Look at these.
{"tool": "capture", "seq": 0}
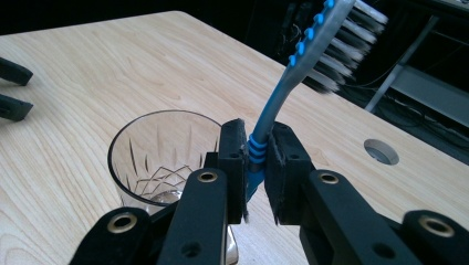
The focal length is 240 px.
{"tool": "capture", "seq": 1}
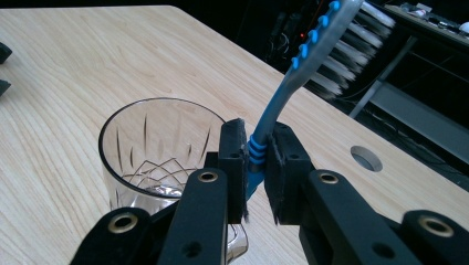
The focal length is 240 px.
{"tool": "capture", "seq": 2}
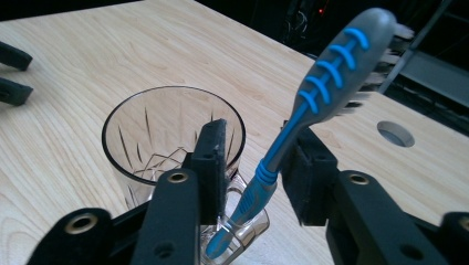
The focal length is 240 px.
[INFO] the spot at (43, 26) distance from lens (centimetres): 38.8
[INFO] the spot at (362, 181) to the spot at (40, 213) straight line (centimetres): 22.7
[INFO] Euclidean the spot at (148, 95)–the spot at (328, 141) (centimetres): 22.2
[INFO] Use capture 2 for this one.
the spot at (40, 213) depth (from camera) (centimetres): 18.6
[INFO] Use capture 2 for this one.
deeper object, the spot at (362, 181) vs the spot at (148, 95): spot at (148, 95)
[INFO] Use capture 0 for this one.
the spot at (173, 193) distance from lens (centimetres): 22.5
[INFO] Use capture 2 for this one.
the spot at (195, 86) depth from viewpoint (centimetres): 33.2
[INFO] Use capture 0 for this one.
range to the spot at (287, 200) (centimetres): 8.1
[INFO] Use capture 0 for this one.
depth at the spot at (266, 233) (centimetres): 22.4
